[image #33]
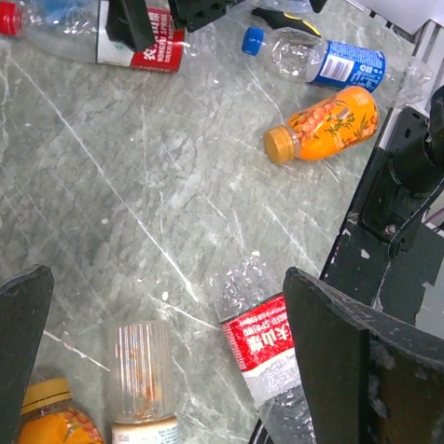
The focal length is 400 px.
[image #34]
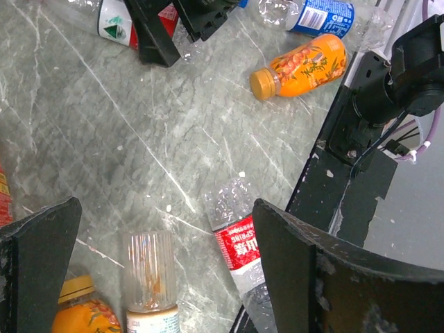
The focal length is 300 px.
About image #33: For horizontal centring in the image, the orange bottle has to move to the left.
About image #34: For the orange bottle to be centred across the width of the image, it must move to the left.
